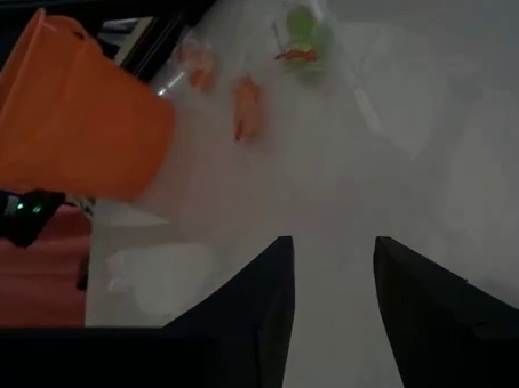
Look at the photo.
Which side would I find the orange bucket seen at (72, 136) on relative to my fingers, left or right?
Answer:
Looks like left.
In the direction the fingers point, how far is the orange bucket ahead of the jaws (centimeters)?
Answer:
17.1 centimeters in the pointing direction.
